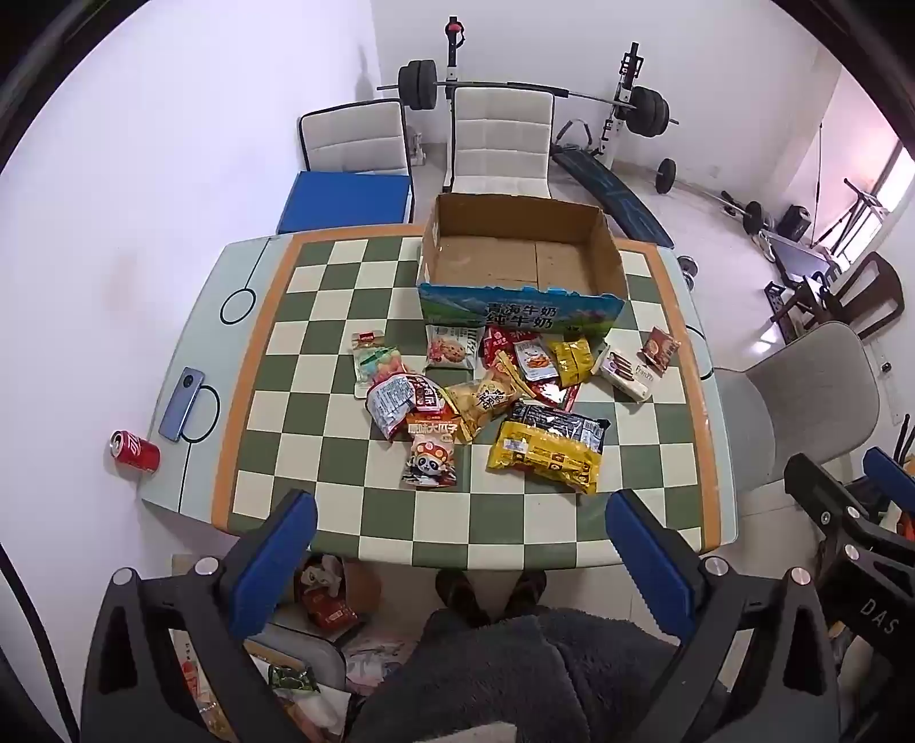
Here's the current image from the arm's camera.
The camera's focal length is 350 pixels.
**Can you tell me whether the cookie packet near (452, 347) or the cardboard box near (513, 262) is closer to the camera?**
the cookie packet

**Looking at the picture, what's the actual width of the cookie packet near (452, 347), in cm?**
about 8.5cm

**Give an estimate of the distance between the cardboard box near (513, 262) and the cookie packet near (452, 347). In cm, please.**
about 25.0cm

